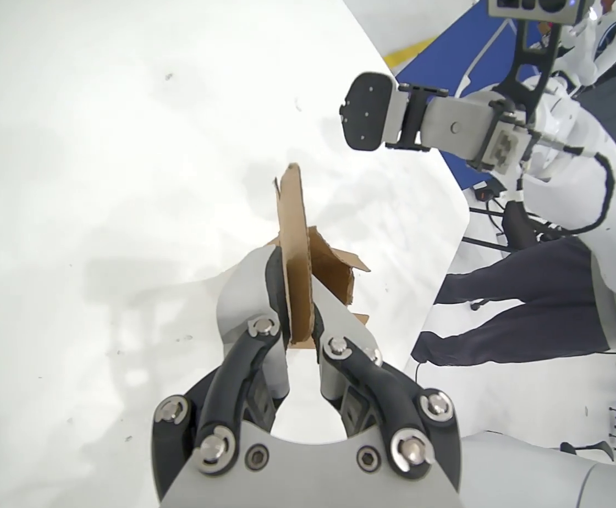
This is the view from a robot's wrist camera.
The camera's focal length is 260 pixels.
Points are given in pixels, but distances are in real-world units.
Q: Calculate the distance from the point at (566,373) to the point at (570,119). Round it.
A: ~163 inches
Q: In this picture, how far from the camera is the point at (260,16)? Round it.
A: ~15 inches
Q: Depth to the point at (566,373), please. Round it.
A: ~112 inches
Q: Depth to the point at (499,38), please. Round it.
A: ~37 inches
